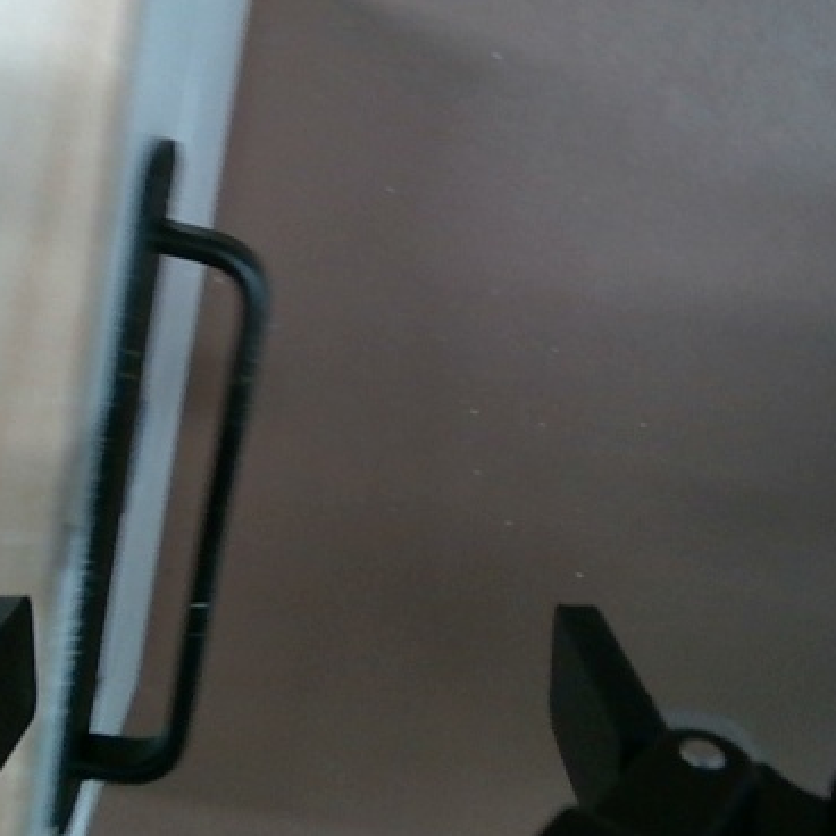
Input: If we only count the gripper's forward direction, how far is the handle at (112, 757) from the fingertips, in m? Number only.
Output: 0.060
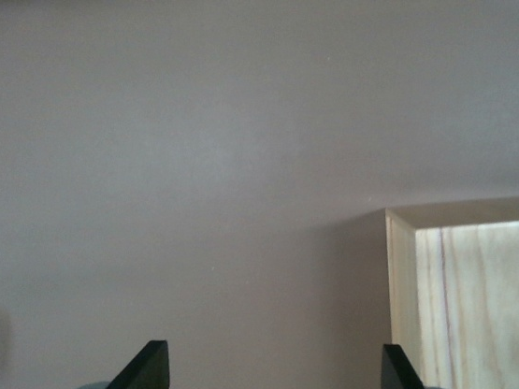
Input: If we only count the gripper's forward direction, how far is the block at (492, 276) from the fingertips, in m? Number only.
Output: 0.241
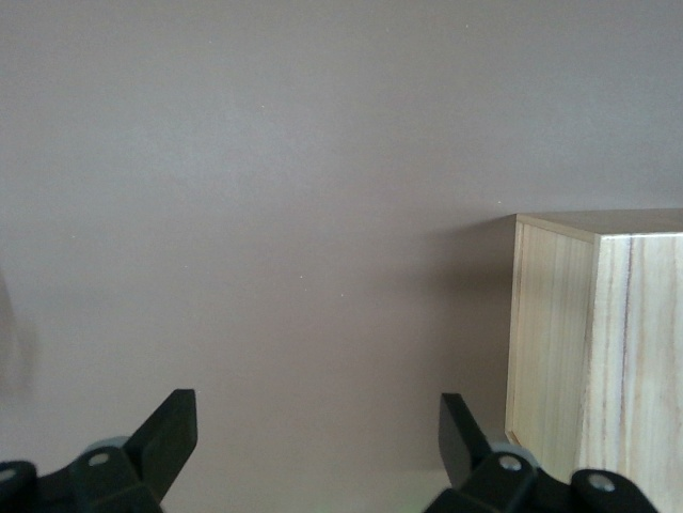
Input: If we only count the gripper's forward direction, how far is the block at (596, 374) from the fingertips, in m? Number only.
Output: 0.235
